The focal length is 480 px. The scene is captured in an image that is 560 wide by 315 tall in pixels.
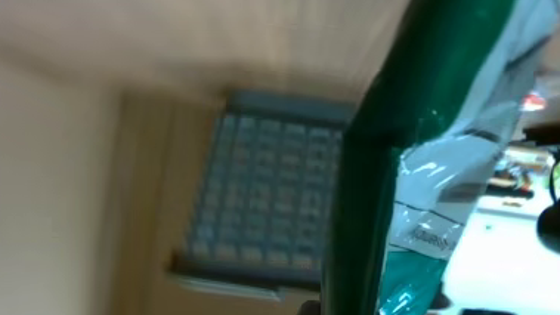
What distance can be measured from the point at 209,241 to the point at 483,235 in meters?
2.243

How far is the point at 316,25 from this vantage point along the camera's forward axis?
33.1 centimetres

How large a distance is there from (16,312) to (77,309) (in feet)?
0.770

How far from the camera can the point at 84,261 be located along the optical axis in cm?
105.3

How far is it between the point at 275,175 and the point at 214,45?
0.868 ft

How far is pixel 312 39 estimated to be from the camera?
370 mm

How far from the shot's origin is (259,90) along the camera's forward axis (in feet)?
2.287

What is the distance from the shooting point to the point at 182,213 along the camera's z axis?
1.108m

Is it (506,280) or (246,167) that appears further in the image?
(506,280)

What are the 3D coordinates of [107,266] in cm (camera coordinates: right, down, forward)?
(-37.2, 23.8, 110.5)

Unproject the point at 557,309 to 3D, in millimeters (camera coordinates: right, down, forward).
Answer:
(1571, 865, 2546)

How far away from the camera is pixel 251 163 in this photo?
2.247ft

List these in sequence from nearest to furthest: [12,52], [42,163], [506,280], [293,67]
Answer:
[293,67] → [12,52] → [42,163] → [506,280]

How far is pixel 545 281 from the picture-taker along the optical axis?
2.540 m

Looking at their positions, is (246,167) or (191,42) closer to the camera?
(191,42)

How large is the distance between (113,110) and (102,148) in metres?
0.088

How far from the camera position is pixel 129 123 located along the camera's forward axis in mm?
1086

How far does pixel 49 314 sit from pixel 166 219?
0.925ft

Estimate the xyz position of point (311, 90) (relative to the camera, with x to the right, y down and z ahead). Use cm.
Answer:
(4.3, -8.8, 63.2)

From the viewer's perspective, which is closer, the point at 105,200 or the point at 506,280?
the point at 105,200

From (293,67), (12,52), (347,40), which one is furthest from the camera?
(12,52)

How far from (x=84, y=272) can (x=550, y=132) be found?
3.064ft

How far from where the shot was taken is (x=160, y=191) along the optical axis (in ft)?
3.618
